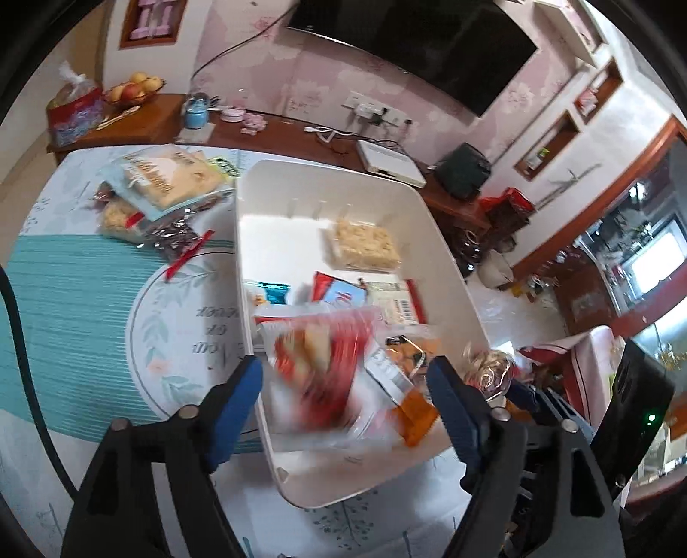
The distance from the camera to the spot at pixel <490, 149> comes out to 1.327 meters.
The z-distance from the camera to the spot at pixel <285, 458> is 0.202 meters.
A straight line from the spot at pixel <490, 149> to the spot at pixel <505, 130> would be 0.180 meters long.
In camera coordinates, the spot at pixel <505, 130> has a depth of 1.186 meters.
In the real scene, the spot at pixel <501, 213> and the spot at pixel <506, 125> are separated by 0.583 meters, point to point.
